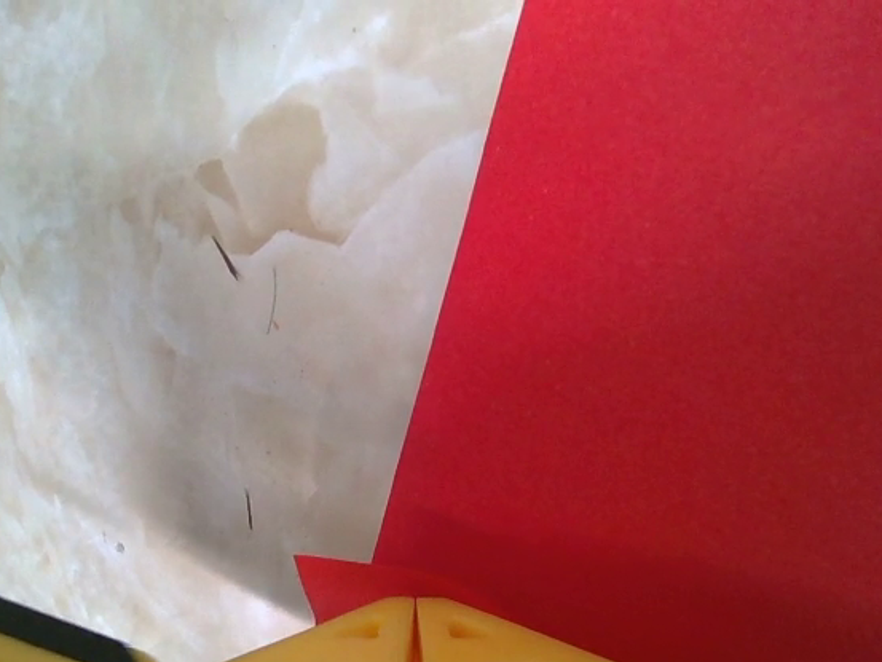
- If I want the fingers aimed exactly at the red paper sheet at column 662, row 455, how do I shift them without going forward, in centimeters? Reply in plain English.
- The move is 3.1 centimeters to the right and 3.0 centimeters up.
